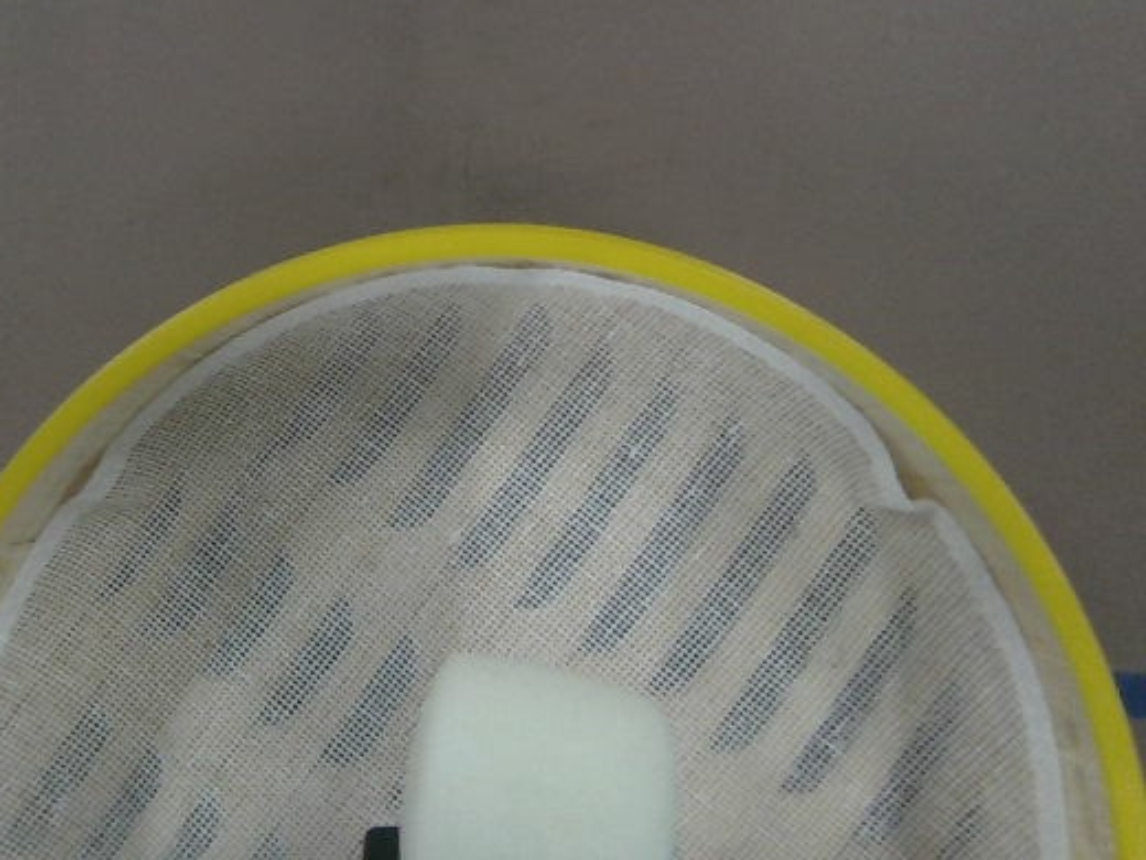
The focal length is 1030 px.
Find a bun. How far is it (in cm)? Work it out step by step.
Location: (543, 764)
Edges: (411, 757), (673, 757)
Size in pixels = 673 - 411 = 262 px
Physical size ≈ 3.2 cm
Depth = focal length * physical size / size in pixels = 1030 * 3.2 / 262 = 12.6 cm
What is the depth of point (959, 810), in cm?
19.4
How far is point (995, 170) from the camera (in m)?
0.24
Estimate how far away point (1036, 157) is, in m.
0.24
